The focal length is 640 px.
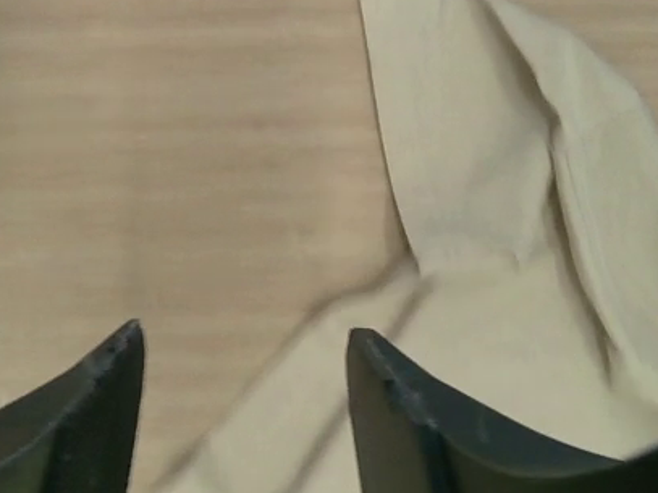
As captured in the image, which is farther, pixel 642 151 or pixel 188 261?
pixel 642 151

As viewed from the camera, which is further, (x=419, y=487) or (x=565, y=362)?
(x=565, y=362)

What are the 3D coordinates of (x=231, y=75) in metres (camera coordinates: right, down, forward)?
(-0.057, -0.100, 0.371)

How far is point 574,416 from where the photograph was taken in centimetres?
36.7

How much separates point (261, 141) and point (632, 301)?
0.232 metres

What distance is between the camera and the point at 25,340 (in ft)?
1.113

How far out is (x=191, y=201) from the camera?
359mm

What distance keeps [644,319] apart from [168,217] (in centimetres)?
27.7

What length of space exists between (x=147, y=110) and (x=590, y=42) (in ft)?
0.874

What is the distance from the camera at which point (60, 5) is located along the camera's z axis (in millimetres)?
366

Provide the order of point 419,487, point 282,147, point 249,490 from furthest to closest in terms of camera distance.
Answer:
1. point 282,147
2. point 249,490
3. point 419,487

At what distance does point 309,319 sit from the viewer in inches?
14.09

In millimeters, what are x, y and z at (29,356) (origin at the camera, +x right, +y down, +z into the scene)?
(-167, 61, 338)

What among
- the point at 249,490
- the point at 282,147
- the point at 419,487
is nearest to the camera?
the point at 419,487

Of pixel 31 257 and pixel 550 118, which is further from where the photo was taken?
pixel 550 118

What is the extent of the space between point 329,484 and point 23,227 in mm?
225

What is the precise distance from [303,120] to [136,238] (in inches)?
4.64

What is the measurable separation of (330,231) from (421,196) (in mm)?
56

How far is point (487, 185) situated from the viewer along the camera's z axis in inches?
14.91

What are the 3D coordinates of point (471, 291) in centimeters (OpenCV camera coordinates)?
(8.0, 2.6, 37.0)

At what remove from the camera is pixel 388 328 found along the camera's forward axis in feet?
1.187

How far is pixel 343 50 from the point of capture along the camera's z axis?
1.246 feet

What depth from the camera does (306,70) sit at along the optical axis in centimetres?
37.6
